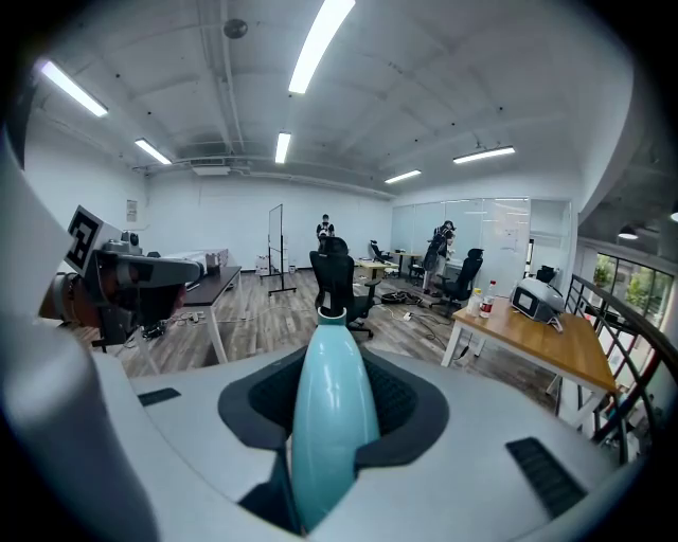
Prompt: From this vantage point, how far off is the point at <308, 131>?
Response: The point at <308, 131> sits about 3.106 m away.

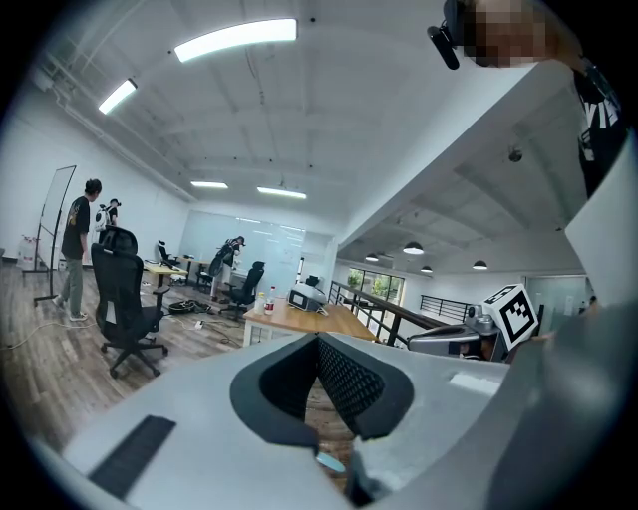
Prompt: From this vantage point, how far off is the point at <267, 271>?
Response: The point at <267, 271> sits about 4.452 m away.

